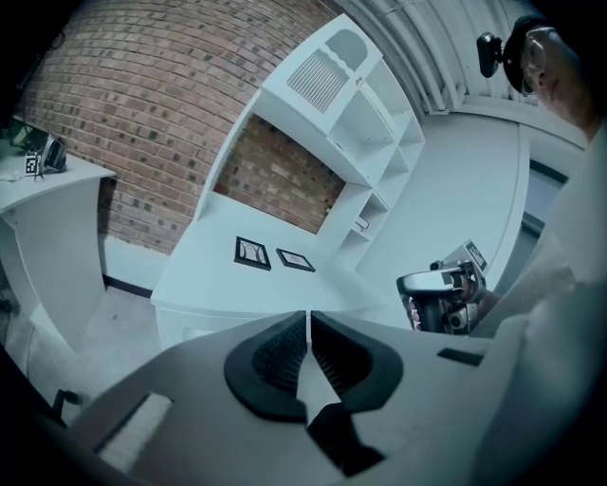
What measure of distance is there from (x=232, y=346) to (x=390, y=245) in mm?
1100

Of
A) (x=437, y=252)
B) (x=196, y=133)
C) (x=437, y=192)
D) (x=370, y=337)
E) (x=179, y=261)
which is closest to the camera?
(x=370, y=337)

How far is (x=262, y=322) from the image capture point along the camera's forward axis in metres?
0.08

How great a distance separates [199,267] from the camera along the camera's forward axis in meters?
0.28

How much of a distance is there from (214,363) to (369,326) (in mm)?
81

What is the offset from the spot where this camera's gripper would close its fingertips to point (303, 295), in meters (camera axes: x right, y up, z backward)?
(-0.015, -0.109, -0.300)

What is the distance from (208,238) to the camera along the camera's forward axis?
39.9 cm

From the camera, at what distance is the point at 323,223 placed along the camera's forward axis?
1002mm

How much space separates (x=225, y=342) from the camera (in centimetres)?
5.8

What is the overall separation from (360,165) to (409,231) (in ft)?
1.87

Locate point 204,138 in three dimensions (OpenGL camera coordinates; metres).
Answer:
(-0.506, 0.511, -0.534)

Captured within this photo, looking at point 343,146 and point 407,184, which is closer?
point 343,146

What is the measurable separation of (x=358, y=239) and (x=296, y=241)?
18.77 inches

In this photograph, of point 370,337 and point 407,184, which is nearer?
point 370,337

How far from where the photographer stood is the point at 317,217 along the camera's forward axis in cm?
106.2

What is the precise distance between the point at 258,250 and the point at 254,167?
1.650 ft

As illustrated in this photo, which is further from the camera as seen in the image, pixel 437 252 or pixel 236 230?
pixel 437 252

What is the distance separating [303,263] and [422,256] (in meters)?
0.83

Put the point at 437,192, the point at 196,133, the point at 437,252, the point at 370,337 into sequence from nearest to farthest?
1. the point at 370,337
2. the point at 196,133
3. the point at 437,252
4. the point at 437,192

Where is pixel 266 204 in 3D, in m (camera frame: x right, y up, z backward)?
(-0.241, 0.224, -0.850)

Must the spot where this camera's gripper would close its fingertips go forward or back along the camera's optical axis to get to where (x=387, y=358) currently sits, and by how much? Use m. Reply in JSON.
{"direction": "back", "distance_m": 0.066}

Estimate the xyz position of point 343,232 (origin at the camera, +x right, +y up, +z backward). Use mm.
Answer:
(224, 53, -843)

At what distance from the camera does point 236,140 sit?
61.0 centimetres

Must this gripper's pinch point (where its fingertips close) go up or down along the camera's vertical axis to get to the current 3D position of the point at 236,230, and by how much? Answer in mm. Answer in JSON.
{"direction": "up", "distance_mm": 99}

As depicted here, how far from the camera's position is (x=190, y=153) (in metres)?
0.54

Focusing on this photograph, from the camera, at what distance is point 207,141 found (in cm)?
55.0

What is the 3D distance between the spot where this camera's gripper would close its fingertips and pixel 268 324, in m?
0.04
